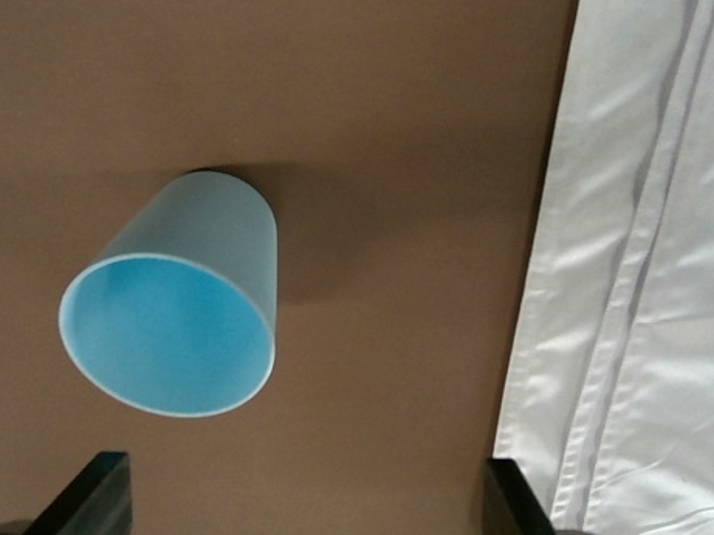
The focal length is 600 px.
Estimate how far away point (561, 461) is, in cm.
36.4
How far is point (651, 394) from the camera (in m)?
0.330
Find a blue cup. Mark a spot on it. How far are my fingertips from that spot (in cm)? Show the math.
Where the fingertips would meet: at (307, 485), depth ≈ 16.4 cm
Blue cup: at (166, 321), depth ≈ 26.1 cm
Forward = object depth - fingertip depth = 26.1 - 16.4 = 9.7 cm
Right of the fingertips ≈ -6.8 cm
Down from the fingertips ≈ -3.4 cm
Straight-line distance = √(forward² + right² + down²) = √(9.7² + (-6.8)² + (-3.4)²) = 12.3 cm
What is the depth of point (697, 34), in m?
0.226
